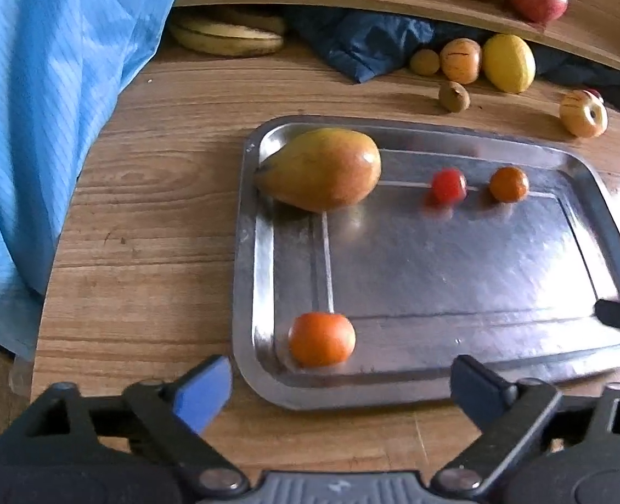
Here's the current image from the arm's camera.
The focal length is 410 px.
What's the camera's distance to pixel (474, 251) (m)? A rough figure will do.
0.26 metres
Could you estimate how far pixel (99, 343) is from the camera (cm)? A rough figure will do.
20 centimetres
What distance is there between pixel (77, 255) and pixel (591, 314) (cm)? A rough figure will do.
35 centimetres
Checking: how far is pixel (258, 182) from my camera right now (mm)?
241 millimetres
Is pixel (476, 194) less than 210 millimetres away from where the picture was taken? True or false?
False
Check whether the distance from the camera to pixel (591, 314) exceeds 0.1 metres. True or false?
True
